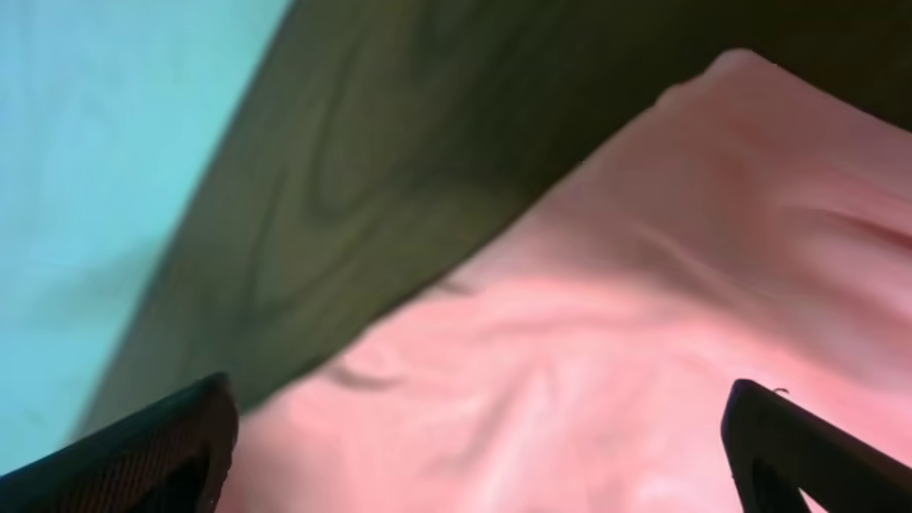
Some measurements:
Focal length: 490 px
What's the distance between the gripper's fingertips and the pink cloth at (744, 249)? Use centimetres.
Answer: The distance separating the pink cloth from the fingertips is 10.8cm.
